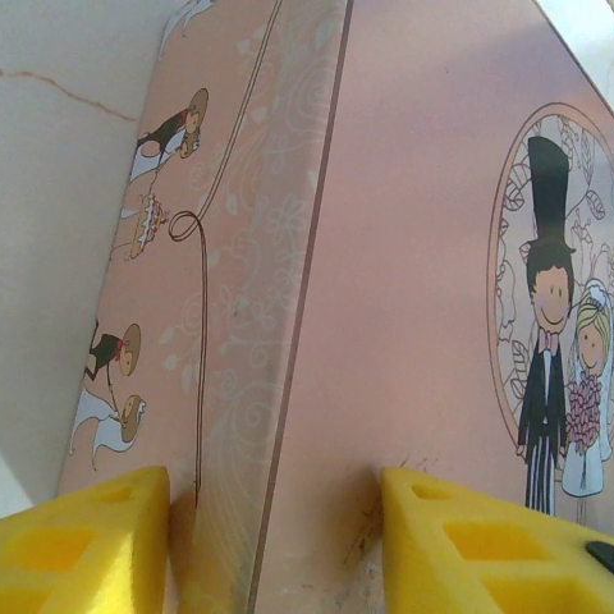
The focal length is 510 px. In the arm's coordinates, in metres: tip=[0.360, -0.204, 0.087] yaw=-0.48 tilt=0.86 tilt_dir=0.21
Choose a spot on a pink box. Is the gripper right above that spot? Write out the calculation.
Pink box: at (416, 256)
Going straight down, the gripper lands at: (271, 493)
Gap right in the picture: about 0.028 m
Gap up in the picture: about 0.046 m
Picture right, in the arm's axes = (cos(yaw), sin(yaw)) = (cos(-0.48), sin(-0.48)) = (0.887, -0.462)
Picture up, in the arm's axes = (-sin(yaw), cos(yaw)) = (0.462, 0.887)
Move = gap right * picture right + gap up * picture up = 0.028 * (0.887, -0.462) + 0.046 * (0.462, 0.887) = (0.046, 0.028) m
Target = tip + move = (0.360, -0.204) + (0.046, 0.028) = (0.406, -0.176) m
Distance to move = sqrt(0.046^2 + 0.028^2) = 0.054 m
Lined up (within 0.02 m)? 0.054 >= 0.02, so no
